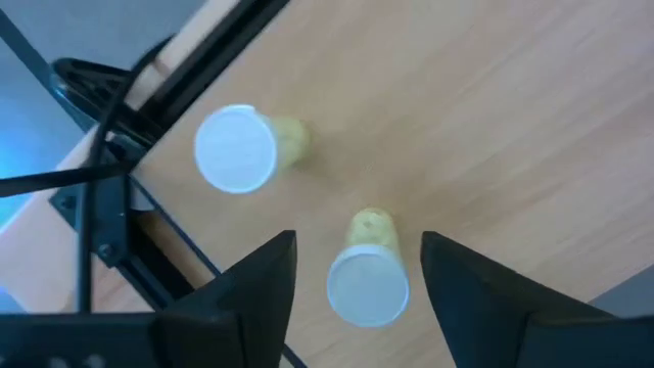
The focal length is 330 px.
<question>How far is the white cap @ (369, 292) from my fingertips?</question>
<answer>approximately 1.6 centimeters</answer>
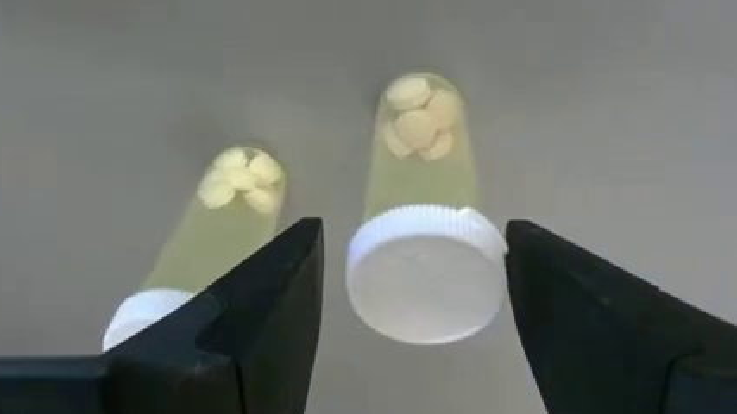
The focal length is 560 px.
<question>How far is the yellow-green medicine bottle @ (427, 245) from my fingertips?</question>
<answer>approximately 1.7 centimeters</answer>
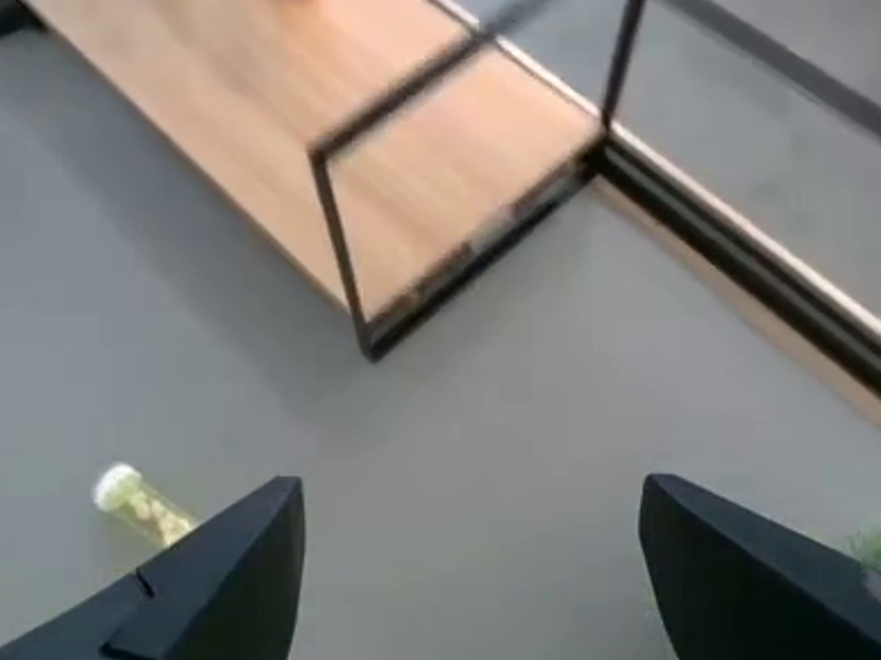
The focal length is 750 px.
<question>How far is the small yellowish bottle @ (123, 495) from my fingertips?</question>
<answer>approximately 34.1 centimeters</answer>
